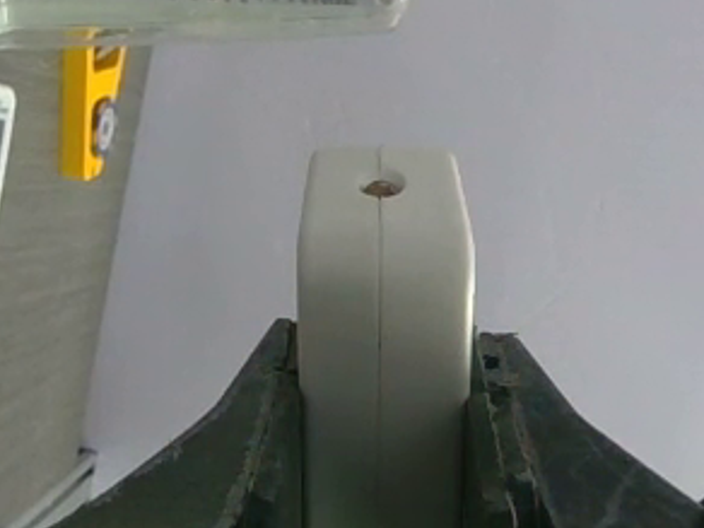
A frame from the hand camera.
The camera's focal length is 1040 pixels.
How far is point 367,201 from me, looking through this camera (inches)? It's 4.7 in away.
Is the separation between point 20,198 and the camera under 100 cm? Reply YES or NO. YES
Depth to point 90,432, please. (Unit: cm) Looks like 88.3 cm.
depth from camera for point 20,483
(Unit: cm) Approximately 70.9 cm.
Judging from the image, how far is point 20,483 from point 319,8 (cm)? That's roughly 48.5 cm.
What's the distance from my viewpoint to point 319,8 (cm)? Estimated at 33.4 cm.
